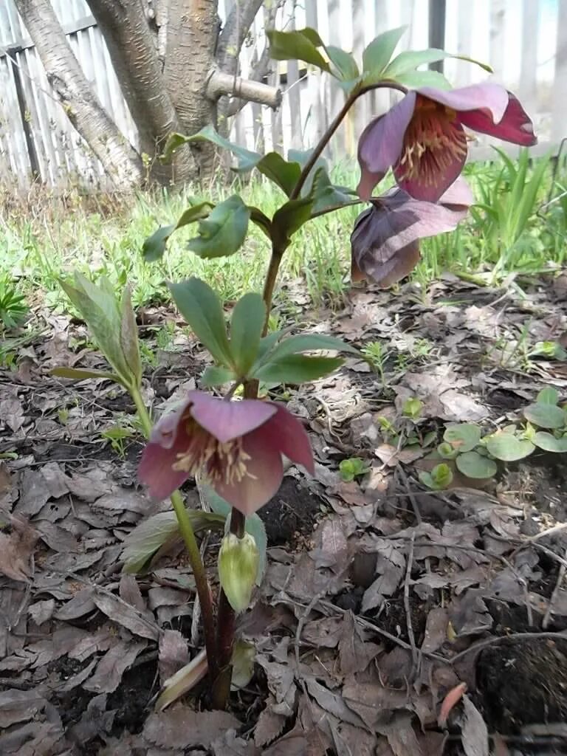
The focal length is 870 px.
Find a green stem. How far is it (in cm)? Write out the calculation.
Position in the image: (191, 550)
Opposite edges: (136, 389), (216, 675)
Span in the image = sqrt((216 - 136)^2 + (675 - 389)^2) = 297 px
Actual span ≈ 14.2 cm
Distance = focal length * actual span / span in the image = 870 * 14.2 / 297 = 41.6 cm
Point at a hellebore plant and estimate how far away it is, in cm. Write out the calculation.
Position in the image: (258, 354)
Opposite edges: (159, 703), (421, 51)
Span in the image = sqrt((421 - 159)^2 + (703 - 51)^2) = 703 px
Actual span ≈ 30.6 cm
Distance = focal length * actual span / span in the image = 870 * 30.6 / 703 = 37.9 cm
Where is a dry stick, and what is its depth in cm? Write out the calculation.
Position in the image: (408, 608)
Opposite edges: (411, 534), (416, 675)
Span in the image = sqrt((416 - 411)^2 + (675 - 534)^2) = 141 px
Actual span ≈ 7.3 cm
Distance = focal length * actual span / span in the image = 870 * 7.3 / 141 = 45.0 cm
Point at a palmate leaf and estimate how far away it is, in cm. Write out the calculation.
Position in the image: (250, 159)
Opposite edges: (173, 134), (297, 179)
Span in the image = sqrt((297 - 173)^2 + (179 - 134)^2) = 132 px
Actual span ≈ 6.1 cm
Distance = focal length * actual span / span in the image = 870 * 6.1 / 132 = 40.2 cm
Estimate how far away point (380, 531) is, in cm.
55.0
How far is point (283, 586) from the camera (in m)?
0.507
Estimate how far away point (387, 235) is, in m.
0.409
